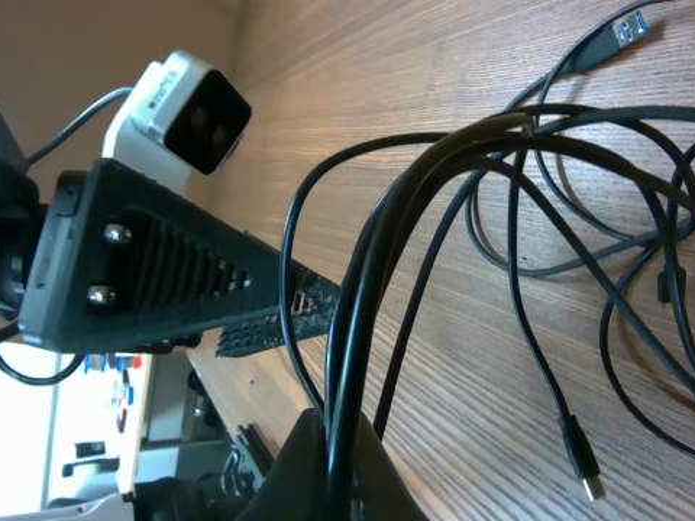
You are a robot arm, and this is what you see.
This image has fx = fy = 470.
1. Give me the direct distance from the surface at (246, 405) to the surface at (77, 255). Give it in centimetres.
approximately 54.5 cm
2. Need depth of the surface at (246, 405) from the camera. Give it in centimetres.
approximately 64.8 cm
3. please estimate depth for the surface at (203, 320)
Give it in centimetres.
approximately 14.9 cm
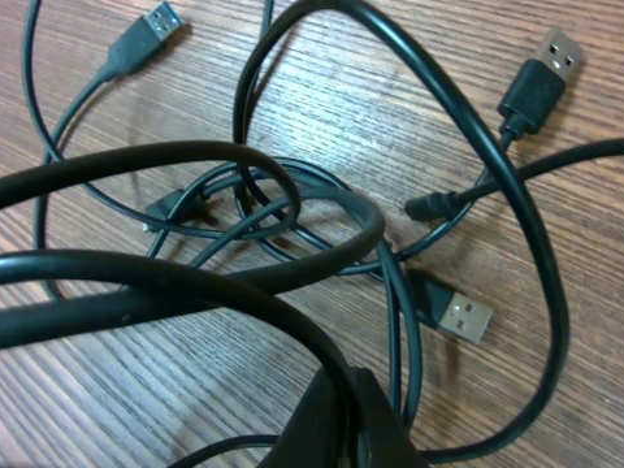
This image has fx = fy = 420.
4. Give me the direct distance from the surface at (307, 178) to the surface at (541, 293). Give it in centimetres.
approximately 8.9 cm
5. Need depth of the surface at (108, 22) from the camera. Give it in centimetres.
approximately 22.4 cm
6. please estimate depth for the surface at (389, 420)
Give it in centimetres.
approximately 6.7 cm
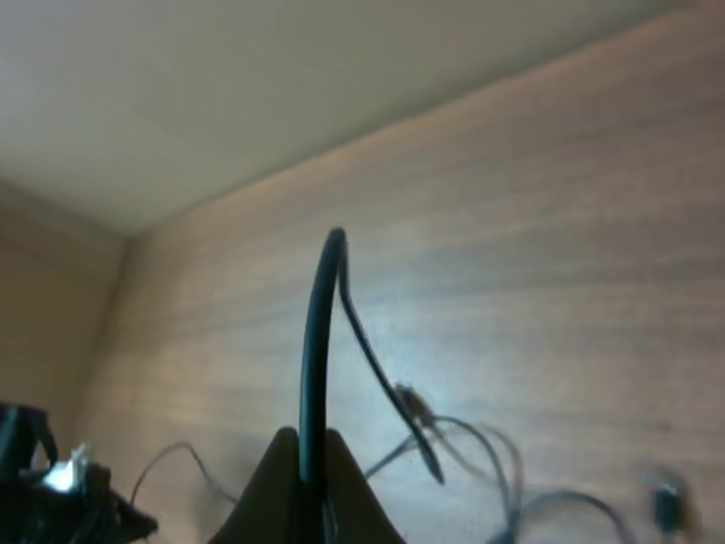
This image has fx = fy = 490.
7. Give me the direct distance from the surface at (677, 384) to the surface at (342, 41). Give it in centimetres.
approximately 41.6 cm
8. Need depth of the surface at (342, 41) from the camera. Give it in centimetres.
approximately 50.2 cm
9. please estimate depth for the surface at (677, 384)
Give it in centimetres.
approximately 33.5 cm
